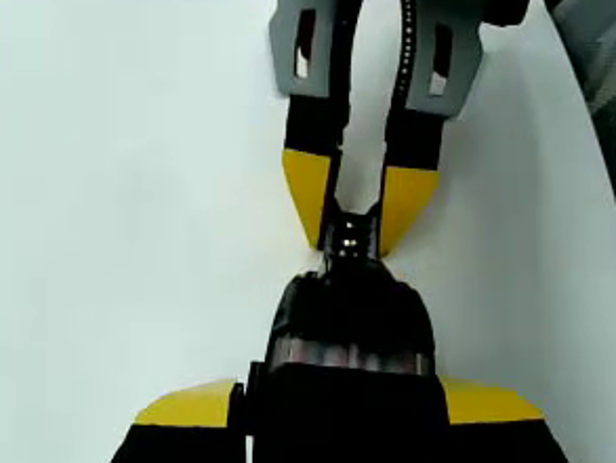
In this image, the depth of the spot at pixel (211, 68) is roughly 0.264 meters.
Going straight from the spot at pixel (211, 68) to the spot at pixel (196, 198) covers 0.096 meters.
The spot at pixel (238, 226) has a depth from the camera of 0.214 meters.
